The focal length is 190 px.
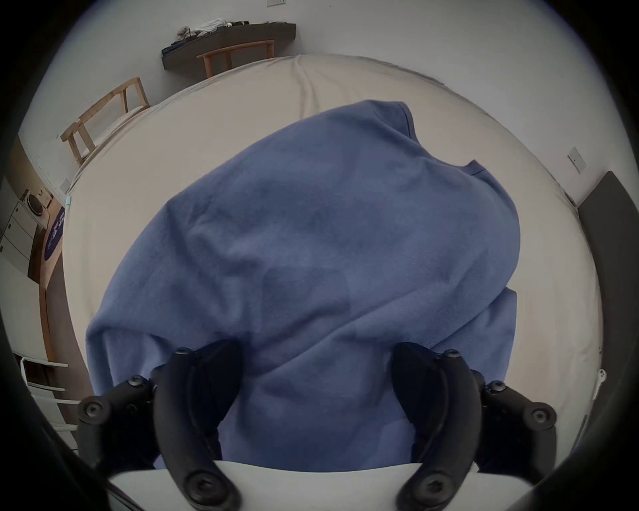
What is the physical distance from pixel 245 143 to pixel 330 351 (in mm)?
215

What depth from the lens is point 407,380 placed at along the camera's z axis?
10.1 cm

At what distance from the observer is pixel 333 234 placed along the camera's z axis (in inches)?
5.61

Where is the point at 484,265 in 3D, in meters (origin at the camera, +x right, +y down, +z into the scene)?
(0.168, 0.009, 0.146)

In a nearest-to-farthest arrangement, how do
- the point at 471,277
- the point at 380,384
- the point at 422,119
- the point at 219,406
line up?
the point at 219,406 → the point at 380,384 → the point at 471,277 → the point at 422,119

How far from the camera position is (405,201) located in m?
0.155

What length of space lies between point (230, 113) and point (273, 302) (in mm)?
280

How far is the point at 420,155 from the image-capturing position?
0.570ft

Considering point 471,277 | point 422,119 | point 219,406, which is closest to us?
point 219,406

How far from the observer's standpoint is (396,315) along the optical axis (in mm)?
127

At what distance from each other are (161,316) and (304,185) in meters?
0.160

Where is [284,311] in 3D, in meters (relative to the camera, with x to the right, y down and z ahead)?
(-0.025, 0.039, 0.128)

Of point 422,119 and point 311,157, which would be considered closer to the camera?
point 311,157

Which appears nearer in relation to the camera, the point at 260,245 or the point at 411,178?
the point at 260,245

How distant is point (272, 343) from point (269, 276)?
4.9 cm

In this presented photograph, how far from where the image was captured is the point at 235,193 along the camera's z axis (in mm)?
132

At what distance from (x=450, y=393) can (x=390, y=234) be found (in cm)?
12.0

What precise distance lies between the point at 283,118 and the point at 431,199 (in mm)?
203

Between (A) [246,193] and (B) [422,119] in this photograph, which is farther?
(B) [422,119]

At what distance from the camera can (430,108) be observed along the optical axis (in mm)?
310

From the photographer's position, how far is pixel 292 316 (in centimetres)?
12.8

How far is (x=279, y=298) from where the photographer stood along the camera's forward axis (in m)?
0.130

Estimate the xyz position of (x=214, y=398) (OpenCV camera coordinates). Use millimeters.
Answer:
(-62, 84, 80)
